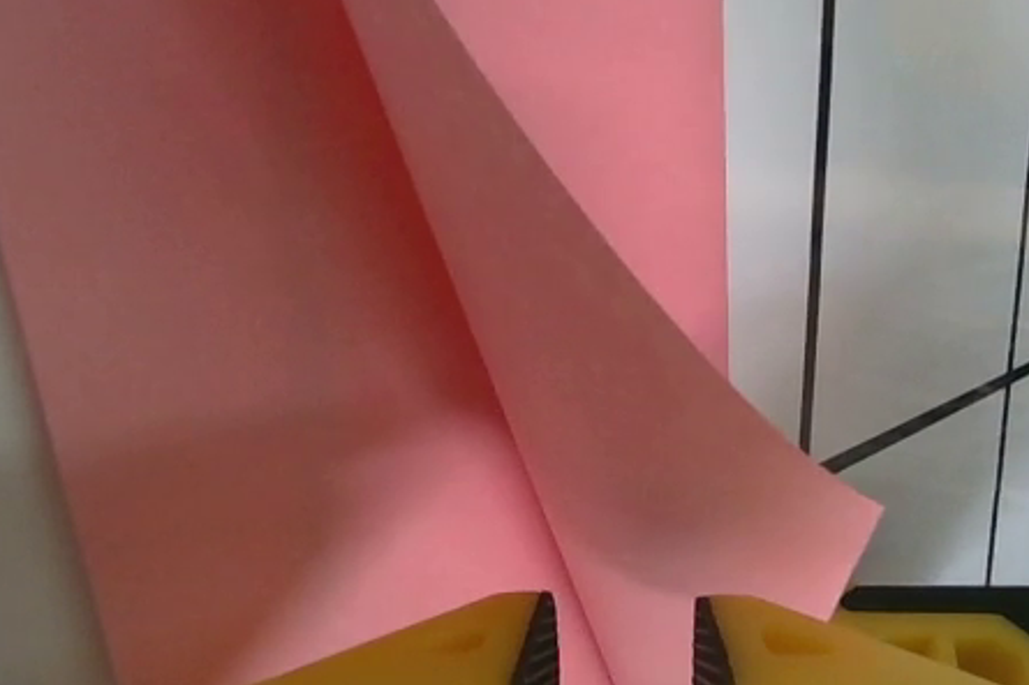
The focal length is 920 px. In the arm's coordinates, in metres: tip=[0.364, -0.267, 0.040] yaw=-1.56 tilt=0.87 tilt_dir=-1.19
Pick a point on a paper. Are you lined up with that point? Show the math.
Paper: at (378, 355)
Where the gripper would land if lowered straight down: (448, 547)
Offset right in the picture ≈ -0.009 m
Offset up in the picture ≈ 0.027 m
Picture right, in the arm's axes = (cos(yaw), sin(yaw)) = (cos(-1.56), sin(-1.56)) = (0.011, -1.000)
Picture up, in the arm's axes = (-sin(yaw), cos(yaw)) = (1.000, 0.011)
Move = offset right × picture right + offset up × picture up = -0.009 × (0.011, -1.000) + 0.027 × (1.000, 0.011) = (0.027, 0.009) m
Target = tip + move = (0.364, -0.267) + (0.027, 0.009) = (0.391, -0.258) m
Distance to move = √(0.027² + 0.009²) = 0.028 m
Lined up (within 0.02 m)? 0.028 ≥ 0.02, so no
